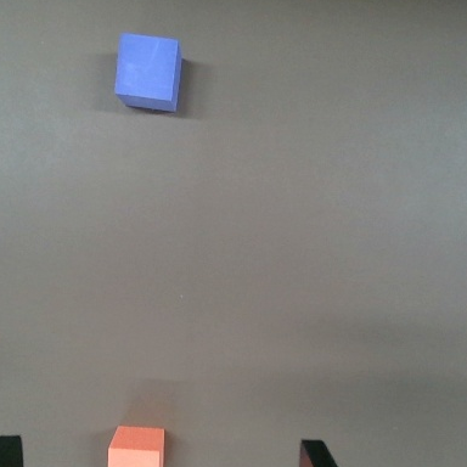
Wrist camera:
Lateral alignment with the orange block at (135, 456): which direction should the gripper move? left
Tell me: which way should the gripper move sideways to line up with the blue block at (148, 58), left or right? left
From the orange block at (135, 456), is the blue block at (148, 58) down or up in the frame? up
